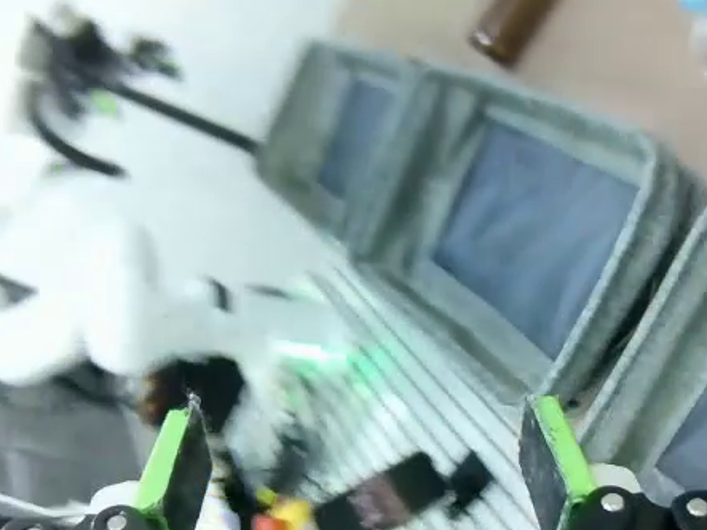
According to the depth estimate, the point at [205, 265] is 150.7 centimetres from the camera.
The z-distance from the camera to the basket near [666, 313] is 33.1 centimetres.
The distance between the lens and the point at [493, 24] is 57.6 centimetres.
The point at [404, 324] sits 81.5 centimetres from the camera.
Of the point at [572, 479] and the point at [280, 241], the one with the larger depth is the point at [280, 241].
